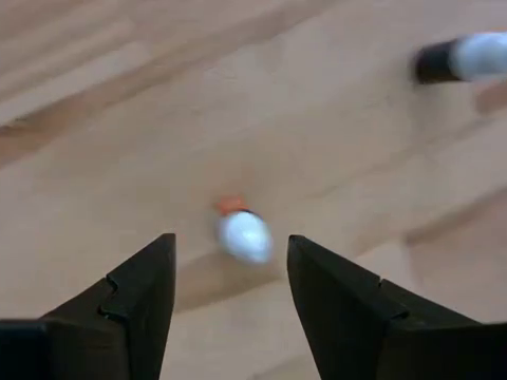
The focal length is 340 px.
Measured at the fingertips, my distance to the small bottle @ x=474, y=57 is 12 centimetres.
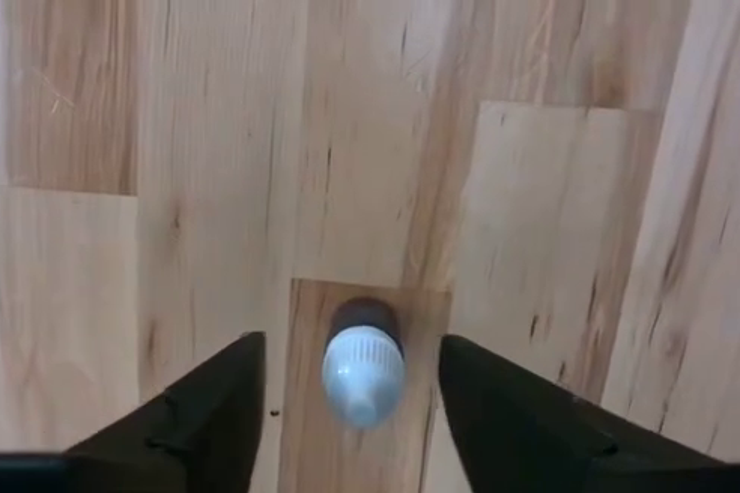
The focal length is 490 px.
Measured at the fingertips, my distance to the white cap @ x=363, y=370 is 1 centimetre.
